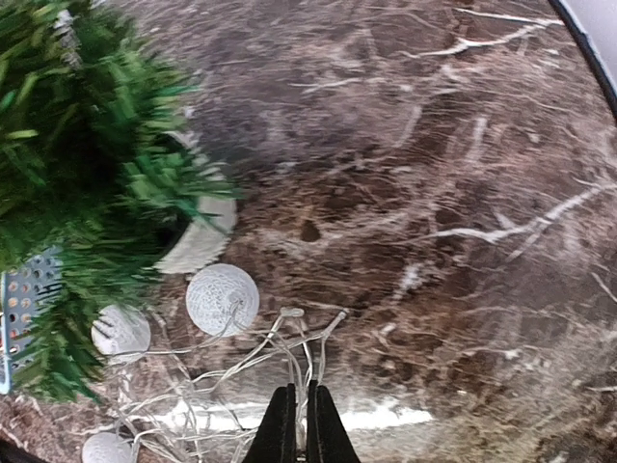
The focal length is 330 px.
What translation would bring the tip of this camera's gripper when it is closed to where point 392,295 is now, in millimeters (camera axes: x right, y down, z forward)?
(63, -9, 123)

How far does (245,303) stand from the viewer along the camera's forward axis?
0.232m

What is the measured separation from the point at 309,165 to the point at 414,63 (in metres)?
0.128

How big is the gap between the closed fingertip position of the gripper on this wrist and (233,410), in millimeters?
167

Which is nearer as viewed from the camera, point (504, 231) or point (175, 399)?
point (504, 231)

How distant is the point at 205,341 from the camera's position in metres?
0.243

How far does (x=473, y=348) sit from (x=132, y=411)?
11.53 inches

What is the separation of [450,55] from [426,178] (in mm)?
120

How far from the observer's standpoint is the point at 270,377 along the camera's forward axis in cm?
22.6

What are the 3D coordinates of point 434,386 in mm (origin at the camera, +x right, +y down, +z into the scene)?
(92, 106, 197)

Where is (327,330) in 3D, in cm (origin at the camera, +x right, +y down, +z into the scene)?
(1.9, 6.8, 22.3)

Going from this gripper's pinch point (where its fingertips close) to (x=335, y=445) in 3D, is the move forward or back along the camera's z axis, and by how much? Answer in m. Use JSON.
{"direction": "back", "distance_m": 0.032}

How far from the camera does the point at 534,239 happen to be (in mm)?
196

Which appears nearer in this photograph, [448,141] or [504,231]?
[504,231]

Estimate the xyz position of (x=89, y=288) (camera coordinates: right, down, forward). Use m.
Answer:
(-0.092, 0.025, 0.123)

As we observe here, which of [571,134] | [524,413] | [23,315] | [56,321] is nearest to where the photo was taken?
[56,321]

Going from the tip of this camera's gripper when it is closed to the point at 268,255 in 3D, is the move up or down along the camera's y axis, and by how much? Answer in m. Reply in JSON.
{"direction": "up", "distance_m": 0.035}

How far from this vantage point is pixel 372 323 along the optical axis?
21.6 cm

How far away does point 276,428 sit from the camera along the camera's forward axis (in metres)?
0.069

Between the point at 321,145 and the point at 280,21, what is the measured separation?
6.01 inches

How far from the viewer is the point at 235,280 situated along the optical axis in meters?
0.232

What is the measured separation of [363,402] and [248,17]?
1.217ft

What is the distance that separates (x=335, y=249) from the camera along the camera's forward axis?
232 mm

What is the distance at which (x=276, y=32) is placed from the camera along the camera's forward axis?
283 millimetres

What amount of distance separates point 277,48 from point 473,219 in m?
0.228

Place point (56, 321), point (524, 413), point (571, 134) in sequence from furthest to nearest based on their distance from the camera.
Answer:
point (571, 134)
point (524, 413)
point (56, 321)
